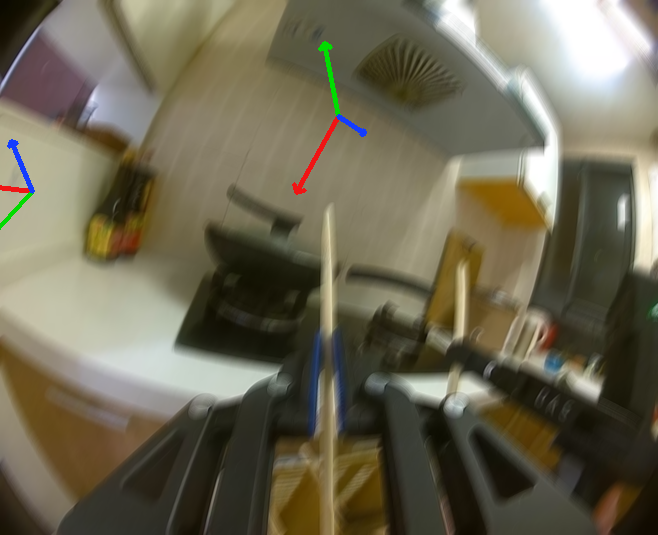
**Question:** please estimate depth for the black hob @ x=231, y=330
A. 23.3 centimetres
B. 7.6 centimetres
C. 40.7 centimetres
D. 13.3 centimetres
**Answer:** C

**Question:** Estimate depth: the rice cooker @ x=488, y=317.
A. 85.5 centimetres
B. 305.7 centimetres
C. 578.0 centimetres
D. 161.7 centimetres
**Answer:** A

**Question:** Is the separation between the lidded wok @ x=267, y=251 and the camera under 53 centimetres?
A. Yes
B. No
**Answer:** A

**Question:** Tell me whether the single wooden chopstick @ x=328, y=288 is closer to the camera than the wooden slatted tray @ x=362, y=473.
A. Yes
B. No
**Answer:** A

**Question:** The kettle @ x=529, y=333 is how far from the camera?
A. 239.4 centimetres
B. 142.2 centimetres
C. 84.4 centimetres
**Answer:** C

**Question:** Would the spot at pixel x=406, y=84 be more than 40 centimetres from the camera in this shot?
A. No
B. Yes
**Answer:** B

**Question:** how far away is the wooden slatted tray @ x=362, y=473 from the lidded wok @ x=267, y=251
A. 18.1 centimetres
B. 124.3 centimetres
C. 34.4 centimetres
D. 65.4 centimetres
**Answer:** C

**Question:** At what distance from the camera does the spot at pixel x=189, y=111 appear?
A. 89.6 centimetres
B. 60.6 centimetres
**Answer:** B

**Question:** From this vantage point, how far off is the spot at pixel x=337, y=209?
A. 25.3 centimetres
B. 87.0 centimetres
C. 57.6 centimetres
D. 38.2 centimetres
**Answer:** B

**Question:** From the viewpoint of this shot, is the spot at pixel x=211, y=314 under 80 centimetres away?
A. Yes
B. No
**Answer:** A

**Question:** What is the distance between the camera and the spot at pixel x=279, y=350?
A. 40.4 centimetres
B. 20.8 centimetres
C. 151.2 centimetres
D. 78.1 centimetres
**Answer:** A

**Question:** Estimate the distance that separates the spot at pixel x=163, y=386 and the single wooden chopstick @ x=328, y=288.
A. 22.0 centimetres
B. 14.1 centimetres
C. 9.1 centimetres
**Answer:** A

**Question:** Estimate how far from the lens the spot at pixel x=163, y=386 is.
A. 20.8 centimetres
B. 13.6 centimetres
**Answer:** A

